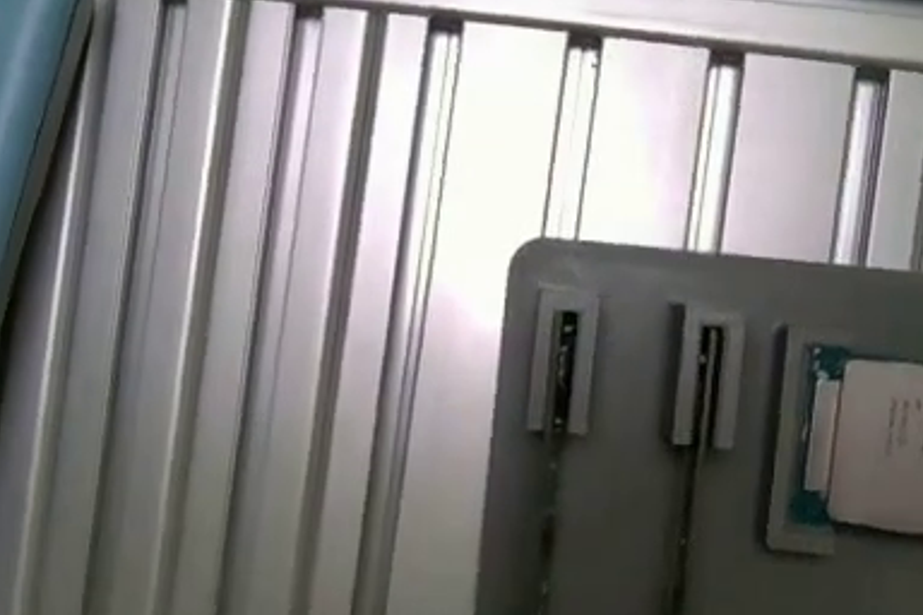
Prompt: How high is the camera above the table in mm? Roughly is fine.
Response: approximately 265 millimetres

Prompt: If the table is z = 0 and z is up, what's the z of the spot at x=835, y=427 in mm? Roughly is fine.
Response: approximately 17 millimetres

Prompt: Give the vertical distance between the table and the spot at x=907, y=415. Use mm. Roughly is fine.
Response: approximately 19 millimetres

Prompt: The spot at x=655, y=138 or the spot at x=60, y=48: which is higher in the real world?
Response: the spot at x=60, y=48

